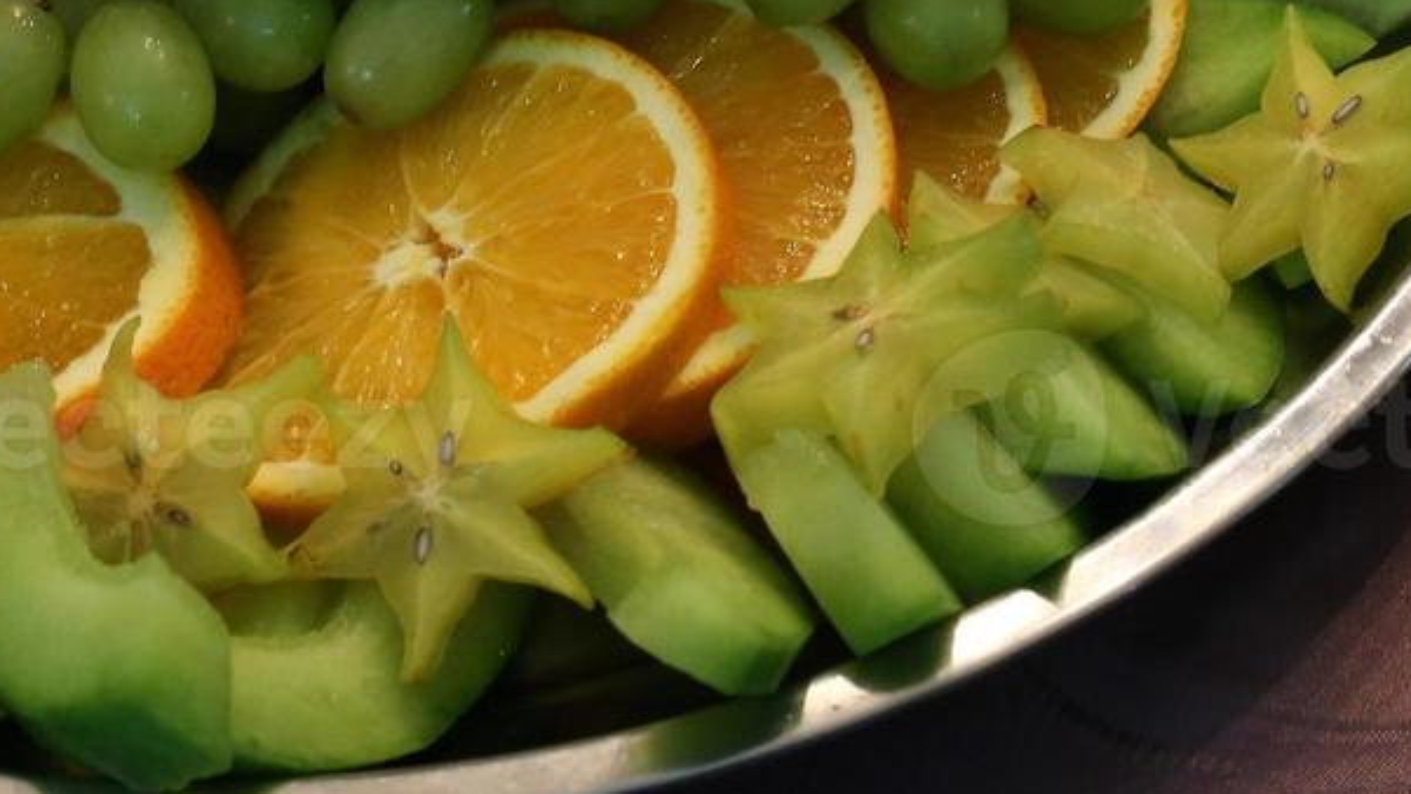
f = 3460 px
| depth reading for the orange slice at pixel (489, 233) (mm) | 470 |
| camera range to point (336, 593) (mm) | 447 |
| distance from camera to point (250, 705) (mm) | 431 |
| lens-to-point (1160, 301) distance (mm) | 476 |
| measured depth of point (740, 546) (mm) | 454 |
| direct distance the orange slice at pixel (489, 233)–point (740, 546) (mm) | 56 |
